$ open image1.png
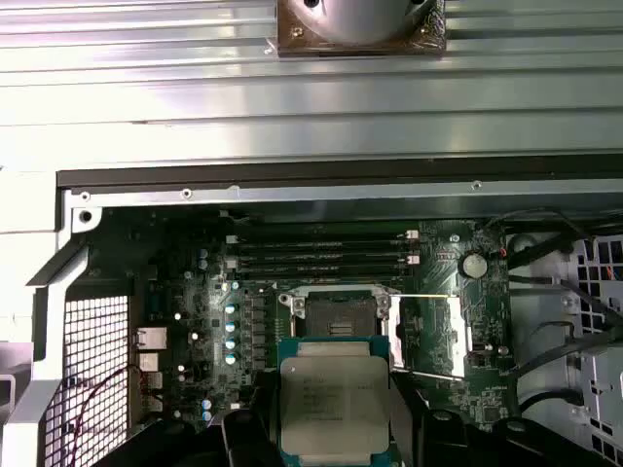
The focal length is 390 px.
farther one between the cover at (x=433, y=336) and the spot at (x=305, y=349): the cover at (x=433, y=336)
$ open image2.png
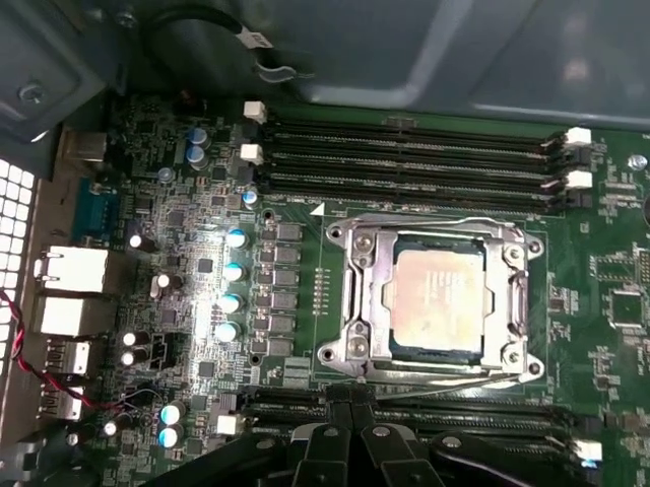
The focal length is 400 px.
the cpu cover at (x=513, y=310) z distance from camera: 180 millimeters
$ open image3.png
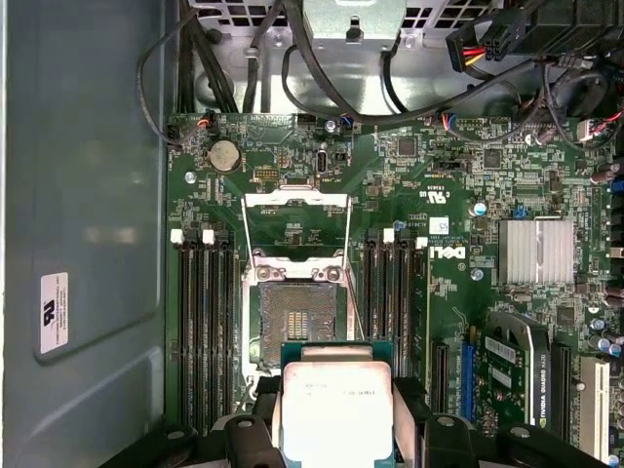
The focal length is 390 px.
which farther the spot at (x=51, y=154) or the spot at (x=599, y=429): the spot at (x=599, y=429)
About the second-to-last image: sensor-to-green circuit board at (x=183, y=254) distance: 185 millimeters
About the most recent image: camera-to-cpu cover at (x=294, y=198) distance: 259 millimeters
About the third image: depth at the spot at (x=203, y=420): 261 millimeters
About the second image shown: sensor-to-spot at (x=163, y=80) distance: 183 millimeters
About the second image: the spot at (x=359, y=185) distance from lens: 190 millimeters
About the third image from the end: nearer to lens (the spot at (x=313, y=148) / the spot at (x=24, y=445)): the spot at (x=24, y=445)
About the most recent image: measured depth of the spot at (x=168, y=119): 263 millimeters
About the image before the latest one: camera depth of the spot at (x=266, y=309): 182 millimeters
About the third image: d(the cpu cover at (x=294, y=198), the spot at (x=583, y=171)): 197 millimeters
